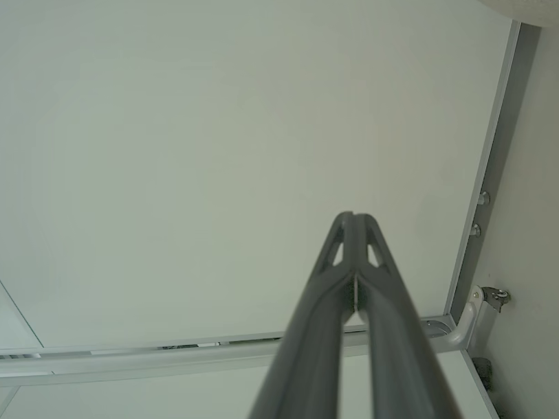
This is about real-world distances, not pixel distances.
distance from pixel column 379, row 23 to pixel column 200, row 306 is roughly 81 centimetres
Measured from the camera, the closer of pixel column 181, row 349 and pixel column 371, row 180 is pixel column 371, row 180.
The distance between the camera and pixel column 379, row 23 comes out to 59 centimetres.
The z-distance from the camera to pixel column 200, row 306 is 97 centimetres.
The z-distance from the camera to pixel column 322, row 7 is 59 centimetres.
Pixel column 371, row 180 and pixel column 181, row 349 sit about 67 centimetres from each other.
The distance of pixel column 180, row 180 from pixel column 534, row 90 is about 78 centimetres.
